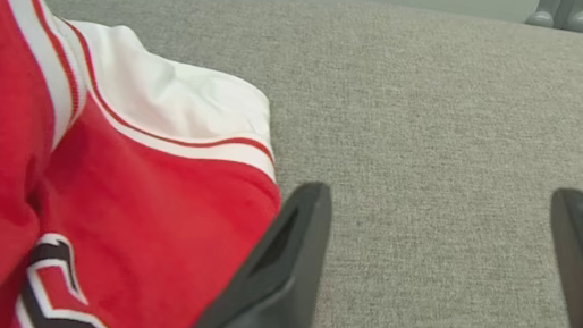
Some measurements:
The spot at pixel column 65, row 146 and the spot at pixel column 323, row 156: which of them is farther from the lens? the spot at pixel column 323, row 156
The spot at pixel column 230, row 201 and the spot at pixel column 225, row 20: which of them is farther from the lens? the spot at pixel column 225, row 20
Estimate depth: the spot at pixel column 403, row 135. about 10.1 inches
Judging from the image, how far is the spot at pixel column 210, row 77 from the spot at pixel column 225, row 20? about 2.8 inches
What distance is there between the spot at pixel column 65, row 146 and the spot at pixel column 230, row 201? about 2.1 inches
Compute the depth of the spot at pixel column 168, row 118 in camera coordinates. about 9.1 inches
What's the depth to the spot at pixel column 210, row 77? about 10.3 inches
